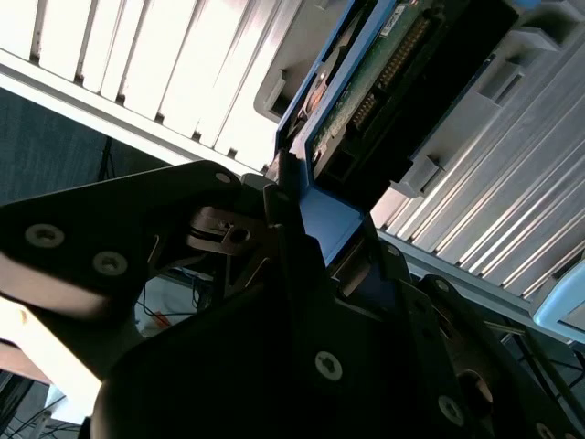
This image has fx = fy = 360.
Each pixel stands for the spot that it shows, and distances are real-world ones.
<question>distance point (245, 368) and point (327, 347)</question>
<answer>0.016 m</answer>
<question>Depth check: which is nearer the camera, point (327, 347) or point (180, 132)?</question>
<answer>point (327, 347)</answer>
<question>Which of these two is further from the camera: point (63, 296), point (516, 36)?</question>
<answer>point (516, 36)</answer>
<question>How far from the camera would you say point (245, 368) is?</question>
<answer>0.065 m</answer>
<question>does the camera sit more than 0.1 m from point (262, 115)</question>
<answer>yes</answer>
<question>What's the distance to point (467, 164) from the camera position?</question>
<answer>0.390 m</answer>
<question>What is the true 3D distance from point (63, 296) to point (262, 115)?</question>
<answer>0.306 m</answer>
